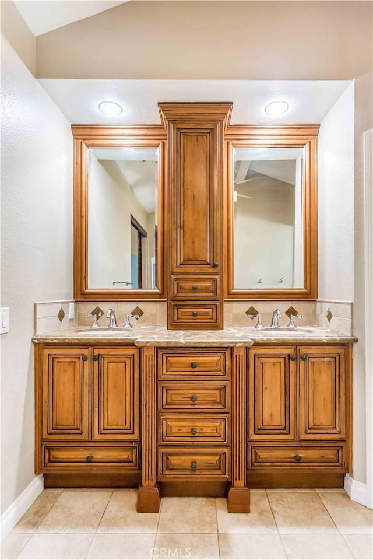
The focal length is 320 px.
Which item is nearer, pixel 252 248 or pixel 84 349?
pixel 84 349

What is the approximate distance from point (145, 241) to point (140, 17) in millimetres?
1412

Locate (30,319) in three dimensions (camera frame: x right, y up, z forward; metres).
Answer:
(-0.92, -0.23, 1.86)

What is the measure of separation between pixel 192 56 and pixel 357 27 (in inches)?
40.0

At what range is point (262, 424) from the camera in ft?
6.22

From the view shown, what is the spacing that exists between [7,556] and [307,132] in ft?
10.3

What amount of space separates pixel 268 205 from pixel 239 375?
4.50 feet

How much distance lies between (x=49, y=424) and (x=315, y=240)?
2.24m

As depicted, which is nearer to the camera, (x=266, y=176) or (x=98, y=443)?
(x=98, y=443)

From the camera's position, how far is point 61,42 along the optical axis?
6.36 ft

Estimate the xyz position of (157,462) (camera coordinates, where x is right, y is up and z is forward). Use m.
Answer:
(-0.16, -1.03, 1.79)

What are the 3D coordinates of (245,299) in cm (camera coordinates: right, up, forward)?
(46, -15, 247)

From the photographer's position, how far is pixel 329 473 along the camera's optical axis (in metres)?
1.94

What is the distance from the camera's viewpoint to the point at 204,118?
2133 millimetres

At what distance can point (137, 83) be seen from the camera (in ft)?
6.41

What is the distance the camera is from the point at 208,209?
2150mm

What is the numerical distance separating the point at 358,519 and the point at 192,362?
1189 millimetres

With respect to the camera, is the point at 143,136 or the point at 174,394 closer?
the point at 174,394

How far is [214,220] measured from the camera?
2.15 meters

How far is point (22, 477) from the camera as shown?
68.5 inches

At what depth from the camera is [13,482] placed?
166cm
